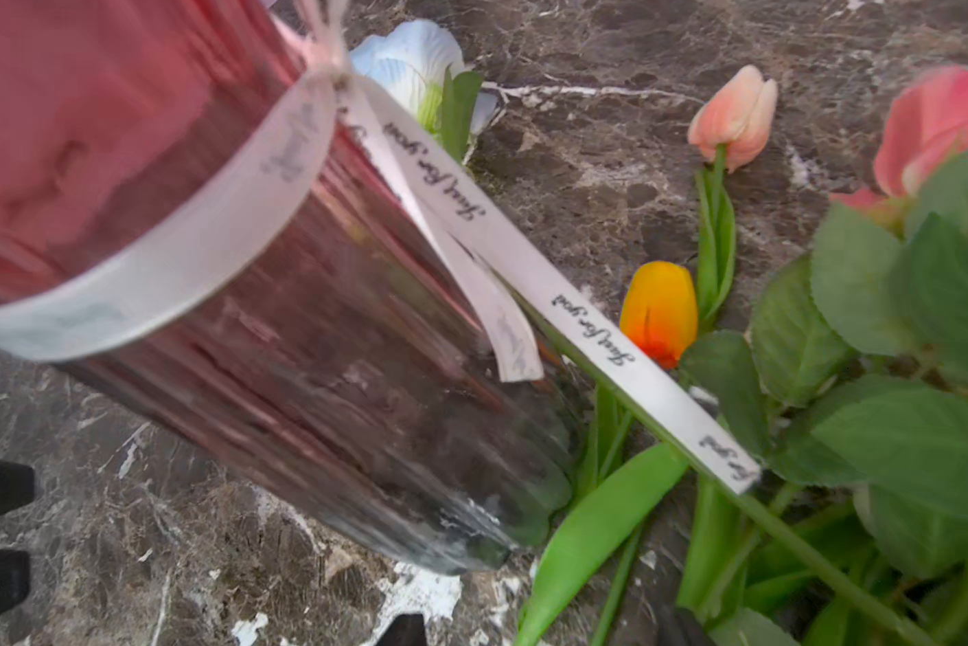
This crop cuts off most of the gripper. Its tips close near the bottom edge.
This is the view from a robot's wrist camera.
Prompt: How far back from the lens is the orange-yellow tulip at (658, 315)?
Response: approx. 19.6 centimetres

Prompt: Which way and how far, horizontally and vertically, to line the fingers up with the orange-yellow tulip at (658, 315)?
Response: 5.2 centimetres right / 2.3 centimetres up

